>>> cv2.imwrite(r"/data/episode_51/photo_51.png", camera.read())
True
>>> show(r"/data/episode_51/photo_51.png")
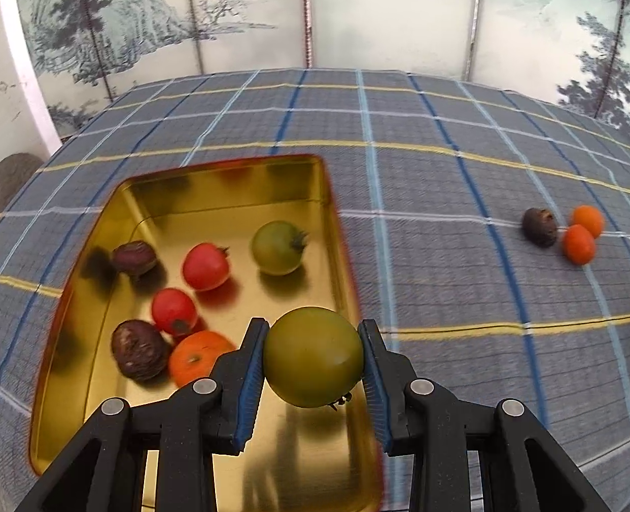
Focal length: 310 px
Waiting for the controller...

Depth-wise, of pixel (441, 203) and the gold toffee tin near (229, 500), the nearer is the gold toffee tin near (229, 500).
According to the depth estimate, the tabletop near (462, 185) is 0.280 meters from the camera.
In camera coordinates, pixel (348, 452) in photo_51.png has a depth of 0.139 meters.
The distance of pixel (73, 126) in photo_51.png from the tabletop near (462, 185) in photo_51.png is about 1.755 meters.
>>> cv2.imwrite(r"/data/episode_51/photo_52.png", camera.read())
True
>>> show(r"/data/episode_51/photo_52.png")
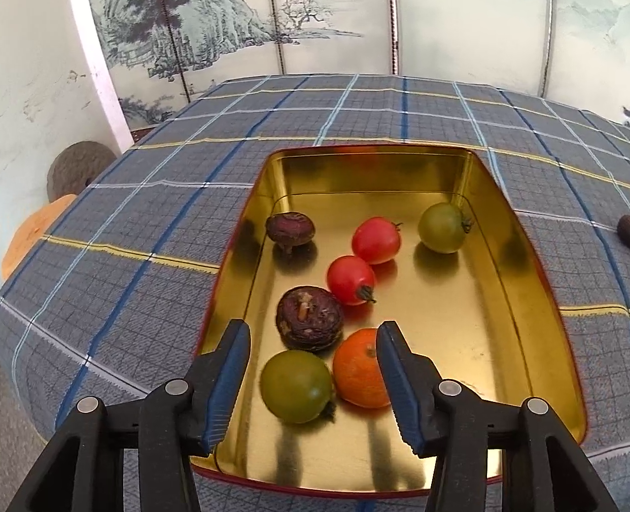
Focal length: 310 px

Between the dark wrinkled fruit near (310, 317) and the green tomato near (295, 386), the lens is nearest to the green tomato.
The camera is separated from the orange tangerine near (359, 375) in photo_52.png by 0.133 meters.
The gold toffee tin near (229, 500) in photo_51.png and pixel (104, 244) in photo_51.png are 0.191 meters apart.
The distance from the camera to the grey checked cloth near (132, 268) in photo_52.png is 0.238 meters.
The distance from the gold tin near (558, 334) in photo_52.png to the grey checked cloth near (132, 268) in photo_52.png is 0.304 meters.
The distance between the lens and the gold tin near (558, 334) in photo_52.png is 0.114 meters.
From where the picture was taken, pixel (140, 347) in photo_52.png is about 0.183 meters away.
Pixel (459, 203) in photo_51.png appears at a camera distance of 0.262 meters.
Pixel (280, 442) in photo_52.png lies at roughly 0.140 meters from the camera.
